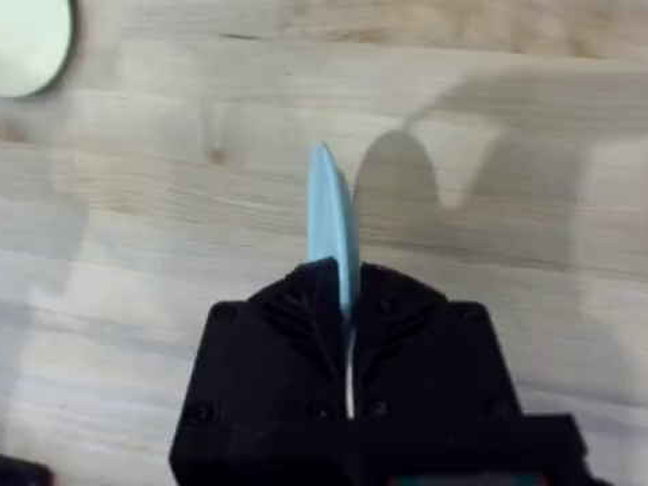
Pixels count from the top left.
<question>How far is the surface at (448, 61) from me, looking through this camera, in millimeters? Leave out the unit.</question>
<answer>316</answer>
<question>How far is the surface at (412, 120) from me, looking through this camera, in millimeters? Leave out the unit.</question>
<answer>329</answer>
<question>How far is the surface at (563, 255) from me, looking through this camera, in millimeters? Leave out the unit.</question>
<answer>324</answer>
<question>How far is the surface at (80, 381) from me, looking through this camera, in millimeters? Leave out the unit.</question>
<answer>436</answer>
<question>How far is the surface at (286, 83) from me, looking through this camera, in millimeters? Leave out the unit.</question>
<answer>344</answer>
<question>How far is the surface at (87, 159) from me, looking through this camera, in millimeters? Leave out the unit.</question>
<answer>393</answer>
